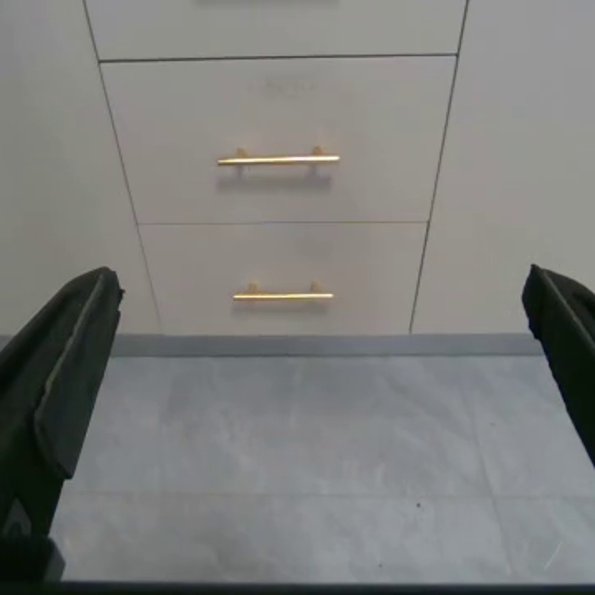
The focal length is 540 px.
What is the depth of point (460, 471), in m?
0.82
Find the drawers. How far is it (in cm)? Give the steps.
Location: (280, 141)
Edge pixels: (121, 139), (438, 139)
Size in the image = 438 - 121 = 317 px
True size ~ 41.3 cm
Depth = focal length * true size / size in the image = 540 * 41.3 / 317 = 70.4 cm
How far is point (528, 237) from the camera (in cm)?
79.9
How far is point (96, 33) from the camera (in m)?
0.62
